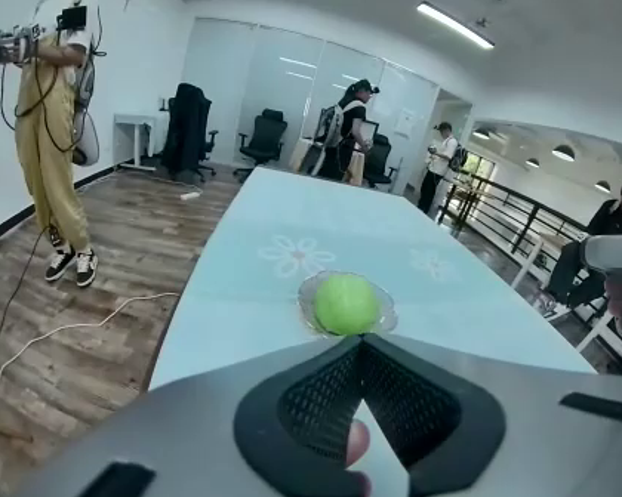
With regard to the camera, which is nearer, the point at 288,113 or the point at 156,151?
the point at 156,151

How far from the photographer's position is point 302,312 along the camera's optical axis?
1.092 ft

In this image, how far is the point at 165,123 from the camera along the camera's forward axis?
8.558 feet

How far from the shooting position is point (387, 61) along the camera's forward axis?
2.921m

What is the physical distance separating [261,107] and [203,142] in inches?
52.92

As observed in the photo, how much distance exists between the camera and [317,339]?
0.315m

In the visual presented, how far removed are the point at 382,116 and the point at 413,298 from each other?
4.056 meters

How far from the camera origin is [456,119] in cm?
376.9

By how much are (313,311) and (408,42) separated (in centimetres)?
466.8

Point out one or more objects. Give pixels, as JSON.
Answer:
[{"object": "vegetable", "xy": [347, 303]}, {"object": "dish", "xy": [310, 303]}]

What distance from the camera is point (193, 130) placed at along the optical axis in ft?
7.577

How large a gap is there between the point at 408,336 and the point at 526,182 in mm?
4652

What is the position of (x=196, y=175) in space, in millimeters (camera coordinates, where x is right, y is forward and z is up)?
(-1669, 3025, 1011)

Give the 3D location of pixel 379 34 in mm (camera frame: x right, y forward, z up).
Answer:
(992, 2662, 3594)

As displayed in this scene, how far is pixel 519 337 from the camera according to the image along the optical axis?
0.336 meters

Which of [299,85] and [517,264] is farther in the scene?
[299,85]

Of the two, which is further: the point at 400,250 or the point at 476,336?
the point at 400,250

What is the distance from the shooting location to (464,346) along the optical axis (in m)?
0.321
